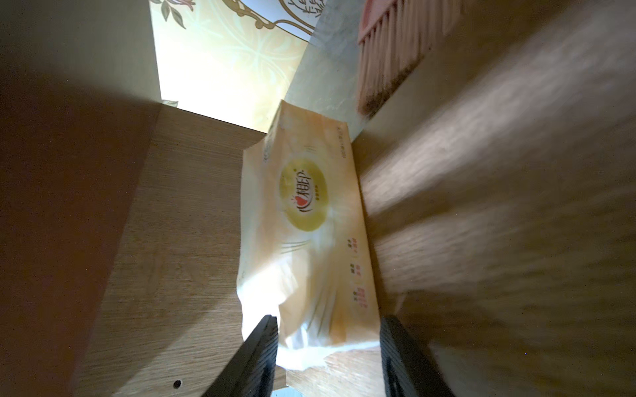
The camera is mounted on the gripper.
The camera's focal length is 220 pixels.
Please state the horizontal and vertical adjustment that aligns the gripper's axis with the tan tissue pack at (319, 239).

0.3cm left; 2.6cm up

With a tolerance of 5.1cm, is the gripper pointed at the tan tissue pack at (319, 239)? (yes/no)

Yes

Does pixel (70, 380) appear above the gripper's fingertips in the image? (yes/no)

No

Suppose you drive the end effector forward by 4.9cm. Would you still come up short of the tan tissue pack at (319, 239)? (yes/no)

No

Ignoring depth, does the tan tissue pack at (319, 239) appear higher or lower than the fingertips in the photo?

Higher

